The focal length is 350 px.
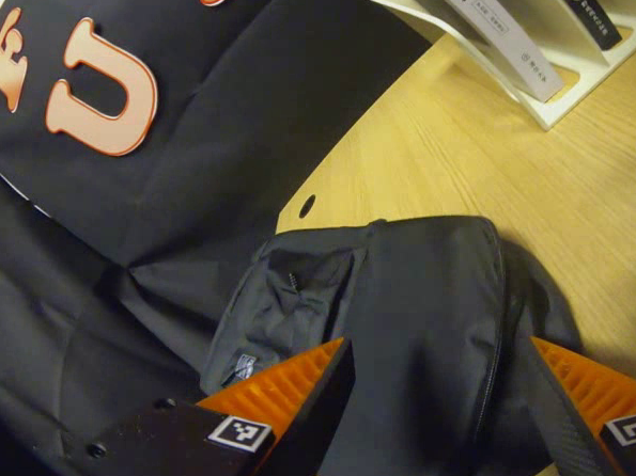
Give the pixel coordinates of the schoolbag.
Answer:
(404, 319)

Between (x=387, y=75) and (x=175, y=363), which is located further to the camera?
(x=175, y=363)

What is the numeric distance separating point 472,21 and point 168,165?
762mm

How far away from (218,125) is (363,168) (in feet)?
1.22

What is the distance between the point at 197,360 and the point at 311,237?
69.2 centimetres

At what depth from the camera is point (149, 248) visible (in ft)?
3.27

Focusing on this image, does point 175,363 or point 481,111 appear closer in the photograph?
point 481,111

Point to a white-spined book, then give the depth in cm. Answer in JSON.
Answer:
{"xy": [469, 10], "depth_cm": 18.9}

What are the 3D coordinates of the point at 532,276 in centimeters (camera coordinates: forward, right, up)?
(17.3, 12.5, -3.0)

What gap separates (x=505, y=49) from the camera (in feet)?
0.67

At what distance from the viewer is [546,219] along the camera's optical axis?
20.3 cm

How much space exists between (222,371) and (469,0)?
19.72 inches

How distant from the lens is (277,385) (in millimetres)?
115

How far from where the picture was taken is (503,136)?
0.29 metres

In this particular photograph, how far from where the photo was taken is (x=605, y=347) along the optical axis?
4.99 inches

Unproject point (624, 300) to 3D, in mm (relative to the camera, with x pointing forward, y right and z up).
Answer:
(127, 160, -45)

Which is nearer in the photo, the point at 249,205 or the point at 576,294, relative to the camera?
the point at 576,294

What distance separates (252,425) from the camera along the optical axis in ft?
0.27

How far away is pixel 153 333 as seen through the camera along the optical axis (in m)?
0.87
